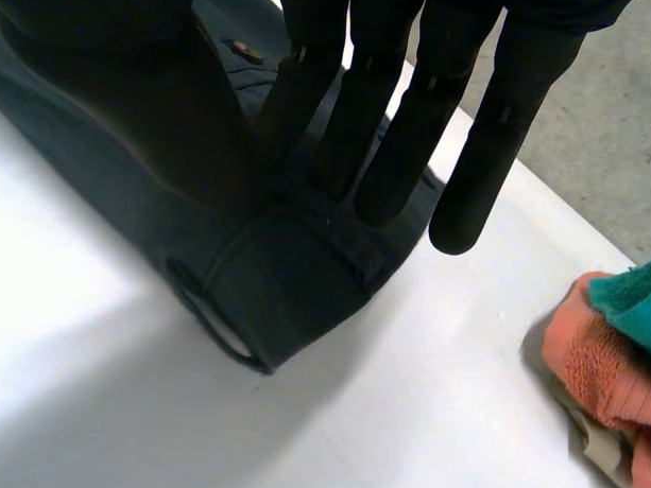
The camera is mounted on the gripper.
The spot at pixel (411,423) or the spot at pixel (398,325), farther from camera? spot at pixel (398,325)
I wonder if the spot at pixel (88,376) is further away from the camera than the spot at pixel (425,367). no
Which has the larger depth value, the spot at pixel (335,404) or the spot at pixel (578,327)? spot at pixel (578,327)
Where along the depth axis is the spot at pixel (598,463), counting from the camera, in inches? Number only. 9
